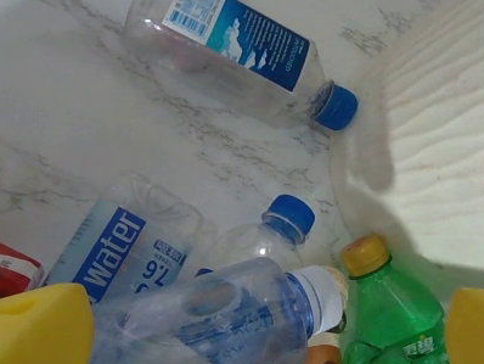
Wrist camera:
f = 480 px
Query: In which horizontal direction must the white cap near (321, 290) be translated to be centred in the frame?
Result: Left
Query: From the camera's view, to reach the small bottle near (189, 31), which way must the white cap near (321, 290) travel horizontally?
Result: Left
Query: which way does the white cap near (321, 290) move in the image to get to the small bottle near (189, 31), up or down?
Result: Up
